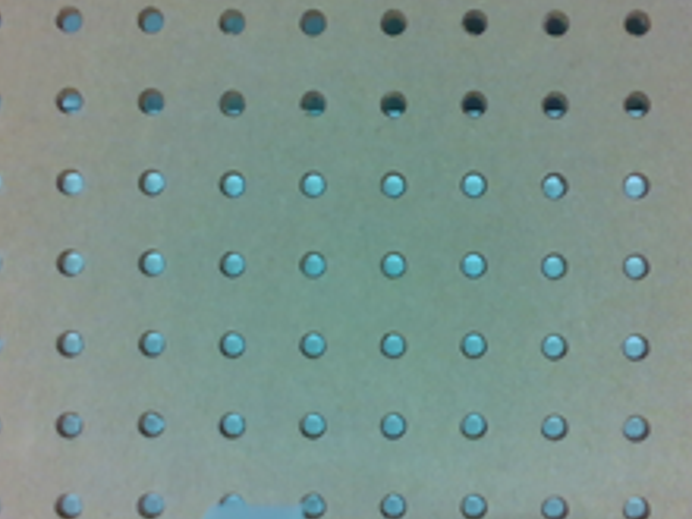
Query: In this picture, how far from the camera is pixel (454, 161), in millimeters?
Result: around 305 mm
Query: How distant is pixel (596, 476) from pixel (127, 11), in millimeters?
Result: around 208 mm
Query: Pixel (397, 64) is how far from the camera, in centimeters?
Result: around 30.6 cm
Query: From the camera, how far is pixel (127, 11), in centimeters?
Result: around 30.7 cm
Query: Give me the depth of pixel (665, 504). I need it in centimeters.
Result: around 30.2 cm
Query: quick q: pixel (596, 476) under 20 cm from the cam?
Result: no
